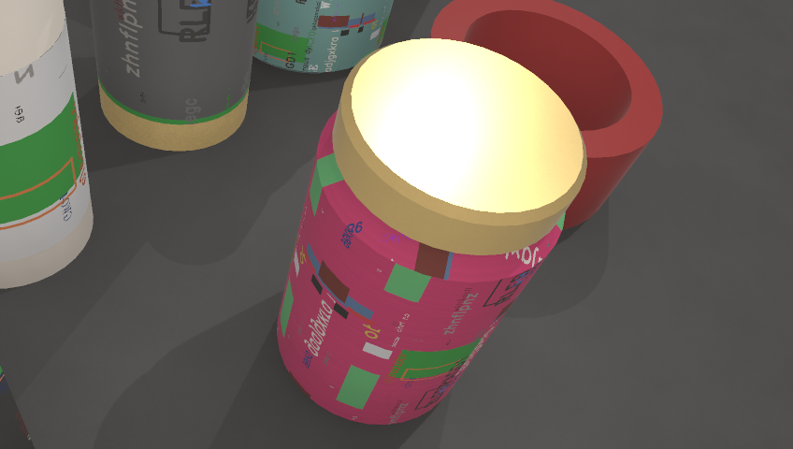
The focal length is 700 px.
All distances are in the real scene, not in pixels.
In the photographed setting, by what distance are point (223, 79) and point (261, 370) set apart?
10.9cm

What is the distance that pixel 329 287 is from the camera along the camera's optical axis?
0.180 metres

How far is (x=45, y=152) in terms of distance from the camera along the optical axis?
0.194 metres

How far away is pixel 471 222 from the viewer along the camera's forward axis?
146 millimetres

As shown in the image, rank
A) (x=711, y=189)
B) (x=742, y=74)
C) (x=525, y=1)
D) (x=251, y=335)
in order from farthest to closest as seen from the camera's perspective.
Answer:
(x=742, y=74) → (x=711, y=189) → (x=525, y=1) → (x=251, y=335)

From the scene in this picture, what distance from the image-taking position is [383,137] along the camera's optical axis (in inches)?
5.99

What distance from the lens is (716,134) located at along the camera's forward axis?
0.380 meters

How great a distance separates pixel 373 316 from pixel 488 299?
2.9 centimetres

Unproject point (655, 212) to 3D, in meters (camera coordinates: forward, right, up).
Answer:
(0.328, 0.122, 0.006)

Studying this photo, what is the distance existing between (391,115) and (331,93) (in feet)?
0.564

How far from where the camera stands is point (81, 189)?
225mm

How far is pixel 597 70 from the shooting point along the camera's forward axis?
1.057ft

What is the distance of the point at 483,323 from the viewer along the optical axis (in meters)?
0.182

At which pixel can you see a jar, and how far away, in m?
[422,224], 0.149 m

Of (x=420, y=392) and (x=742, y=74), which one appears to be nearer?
(x=420, y=392)

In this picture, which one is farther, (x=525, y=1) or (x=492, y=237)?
(x=525, y=1)

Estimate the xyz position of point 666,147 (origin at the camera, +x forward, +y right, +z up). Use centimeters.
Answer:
(36.1, 14.0, 4.0)

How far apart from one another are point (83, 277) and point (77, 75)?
101mm
